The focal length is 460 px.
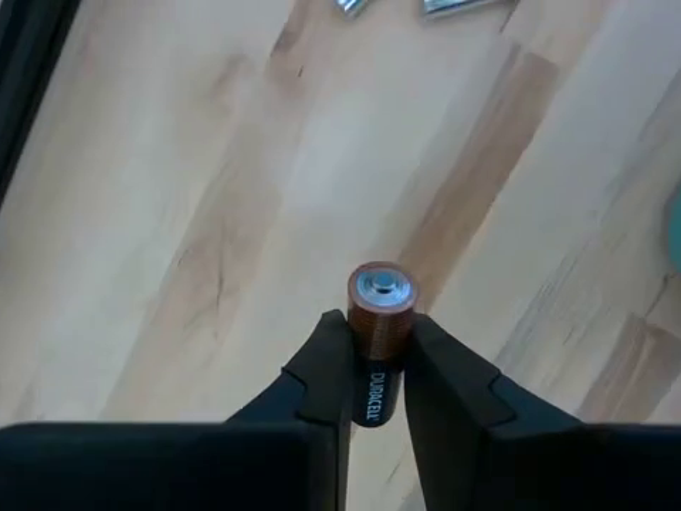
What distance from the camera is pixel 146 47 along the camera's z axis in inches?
8.85

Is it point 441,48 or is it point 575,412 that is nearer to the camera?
point 441,48

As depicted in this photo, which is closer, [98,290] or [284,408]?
[284,408]

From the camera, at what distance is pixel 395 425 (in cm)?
25.1

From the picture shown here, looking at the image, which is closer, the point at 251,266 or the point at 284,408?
the point at 284,408

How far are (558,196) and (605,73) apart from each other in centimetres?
6.1

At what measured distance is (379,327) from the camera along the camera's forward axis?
0.294 feet

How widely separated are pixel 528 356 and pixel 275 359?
0.440 feet

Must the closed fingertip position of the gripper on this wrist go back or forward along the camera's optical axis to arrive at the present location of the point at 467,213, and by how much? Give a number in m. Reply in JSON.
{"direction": "forward", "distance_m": 0.121}

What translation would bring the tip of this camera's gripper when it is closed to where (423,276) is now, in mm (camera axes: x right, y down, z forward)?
(33, -10, 128)

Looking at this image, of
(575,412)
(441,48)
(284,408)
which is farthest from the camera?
(575,412)

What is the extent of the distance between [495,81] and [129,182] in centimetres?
19.0

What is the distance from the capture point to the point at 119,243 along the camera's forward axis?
24.2 cm

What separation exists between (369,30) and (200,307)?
0.537ft

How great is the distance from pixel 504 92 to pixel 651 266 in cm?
11.5

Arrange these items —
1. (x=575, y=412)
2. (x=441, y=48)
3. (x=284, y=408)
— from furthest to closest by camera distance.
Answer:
(x=575, y=412) → (x=441, y=48) → (x=284, y=408)

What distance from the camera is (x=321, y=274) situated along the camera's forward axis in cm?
24.0

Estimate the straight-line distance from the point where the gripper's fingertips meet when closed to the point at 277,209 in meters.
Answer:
0.139

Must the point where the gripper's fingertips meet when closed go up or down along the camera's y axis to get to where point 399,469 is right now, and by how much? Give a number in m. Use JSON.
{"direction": "down", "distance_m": 0.100}

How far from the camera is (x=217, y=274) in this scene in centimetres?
24.2

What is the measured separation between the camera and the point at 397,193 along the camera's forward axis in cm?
23.1

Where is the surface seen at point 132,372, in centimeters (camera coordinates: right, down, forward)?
(-11.6, 6.5, 25.4)

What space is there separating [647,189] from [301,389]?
0.227 metres

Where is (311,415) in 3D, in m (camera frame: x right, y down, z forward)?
(-0.004, 0.021, 0.061)

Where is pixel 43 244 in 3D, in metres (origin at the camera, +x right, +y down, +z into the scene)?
(-0.160, -0.006, 0.244)

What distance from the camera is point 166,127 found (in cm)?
23.1

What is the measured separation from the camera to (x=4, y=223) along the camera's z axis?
0.243m
